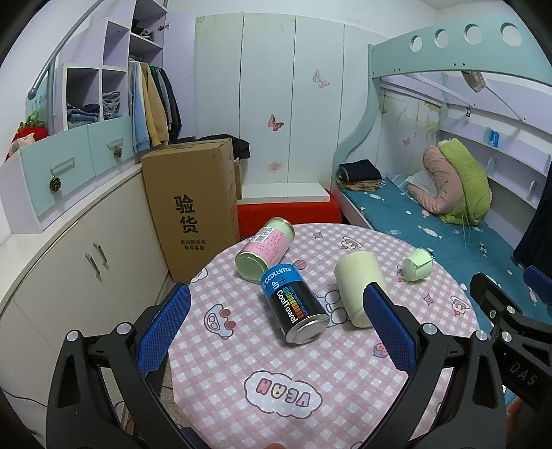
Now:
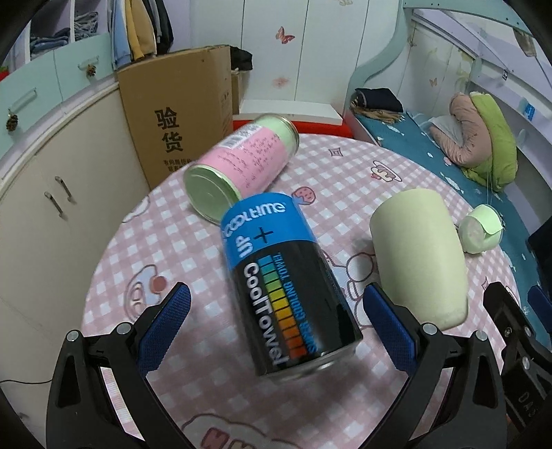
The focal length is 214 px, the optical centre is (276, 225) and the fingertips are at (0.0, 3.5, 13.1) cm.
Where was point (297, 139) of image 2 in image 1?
[293, 231]
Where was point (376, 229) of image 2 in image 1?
[336, 276]
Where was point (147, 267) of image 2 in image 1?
[216, 305]
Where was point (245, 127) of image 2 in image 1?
[264, 228]
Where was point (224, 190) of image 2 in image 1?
[260, 264]
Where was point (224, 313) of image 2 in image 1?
[264, 322]
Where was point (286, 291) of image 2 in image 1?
[294, 297]
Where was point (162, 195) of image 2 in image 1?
[215, 267]
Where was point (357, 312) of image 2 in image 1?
[332, 317]
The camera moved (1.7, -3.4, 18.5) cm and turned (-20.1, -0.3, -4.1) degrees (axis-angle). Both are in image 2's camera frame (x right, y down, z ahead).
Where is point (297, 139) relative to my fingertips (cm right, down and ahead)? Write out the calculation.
Match in image 1: (293, 231)
Lens distortion: too large to triangulate
Estimated depth ~ 24.3 cm
Right of the camera ~ 2.6 cm
Down from the camera ~ -10.3 cm
From the fingertips = (right, down, depth) - fingertips = (2.6, -10.3, 24.3) - (0.0, 3.5, 13.1) = (2.6, -13.8, 11.2) cm
Between the fingers? no
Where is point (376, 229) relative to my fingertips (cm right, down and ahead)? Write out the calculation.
Match in image 1: (336, 276)
Lens distortion: too large to triangulate
Estimated depth ~ 16.3 cm
Right of the camera ~ 8.3 cm
Down from the camera ~ 0.3 cm
From the fingertips = (right, down, depth) - fingertips = (8.3, 0.3, 16.3) - (0.0, 3.5, 13.1) = (8.3, -3.2, 3.2) cm
Between the fingers? no
